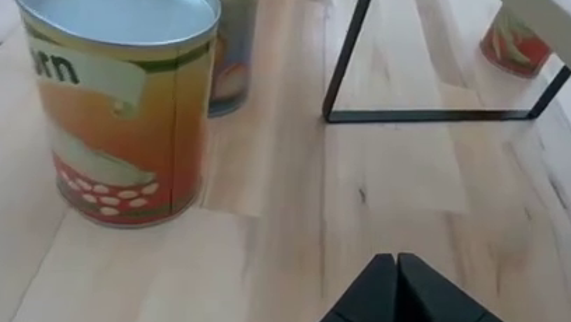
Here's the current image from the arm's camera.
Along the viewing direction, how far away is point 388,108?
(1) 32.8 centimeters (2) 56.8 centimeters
1

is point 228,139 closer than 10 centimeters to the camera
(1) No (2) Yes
1

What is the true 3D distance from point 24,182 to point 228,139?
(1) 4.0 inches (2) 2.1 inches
1

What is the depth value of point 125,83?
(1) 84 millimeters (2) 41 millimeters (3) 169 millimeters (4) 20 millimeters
3

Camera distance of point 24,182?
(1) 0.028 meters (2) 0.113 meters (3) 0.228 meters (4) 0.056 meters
3

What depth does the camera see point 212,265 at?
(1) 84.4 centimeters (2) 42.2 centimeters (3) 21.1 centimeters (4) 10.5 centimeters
3

